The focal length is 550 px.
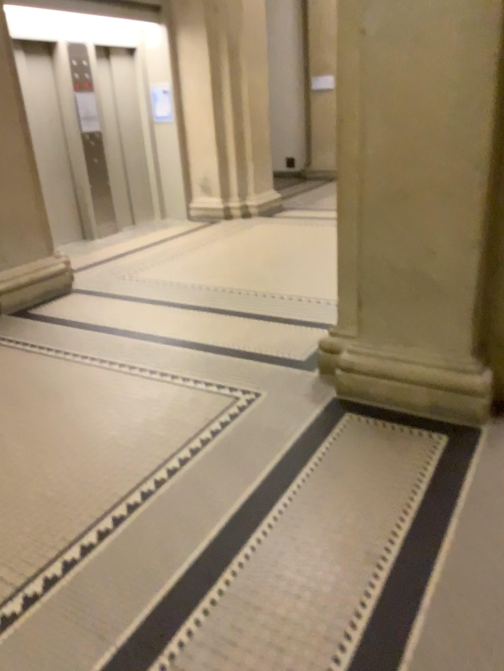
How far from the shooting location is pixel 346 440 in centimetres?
242

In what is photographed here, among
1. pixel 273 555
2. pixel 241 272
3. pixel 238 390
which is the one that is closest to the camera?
pixel 273 555

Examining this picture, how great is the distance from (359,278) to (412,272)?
0.28m

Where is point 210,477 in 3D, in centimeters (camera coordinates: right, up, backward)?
(-17, -61, -223)

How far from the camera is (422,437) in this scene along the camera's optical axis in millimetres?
2408

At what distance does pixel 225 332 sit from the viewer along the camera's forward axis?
3.65 metres

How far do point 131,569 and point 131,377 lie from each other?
4.80 ft

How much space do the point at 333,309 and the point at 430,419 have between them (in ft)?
4.90

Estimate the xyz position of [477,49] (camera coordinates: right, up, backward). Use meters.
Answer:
(0.83, 1.02, -2.01)

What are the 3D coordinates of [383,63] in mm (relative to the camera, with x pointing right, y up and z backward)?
(535, 1073, -2213)

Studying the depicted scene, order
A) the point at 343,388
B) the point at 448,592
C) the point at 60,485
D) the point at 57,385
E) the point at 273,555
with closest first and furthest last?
the point at 448,592
the point at 273,555
the point at 60,485
the point at 343,388
the point at 57,385

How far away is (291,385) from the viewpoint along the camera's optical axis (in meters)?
2.93

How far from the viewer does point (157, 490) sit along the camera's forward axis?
85.5 inches

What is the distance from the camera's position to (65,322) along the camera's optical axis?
407 cm

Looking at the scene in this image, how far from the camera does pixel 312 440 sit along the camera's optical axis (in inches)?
95.7

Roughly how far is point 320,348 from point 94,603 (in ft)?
5.53

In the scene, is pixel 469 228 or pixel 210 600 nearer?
pixel 210 600

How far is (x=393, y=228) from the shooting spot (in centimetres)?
242

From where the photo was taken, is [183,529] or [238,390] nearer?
[183,529]

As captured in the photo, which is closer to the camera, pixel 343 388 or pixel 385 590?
pixel 385 590

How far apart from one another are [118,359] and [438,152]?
2165 millimetres

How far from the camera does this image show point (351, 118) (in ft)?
8.14

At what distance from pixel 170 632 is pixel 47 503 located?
0.82m
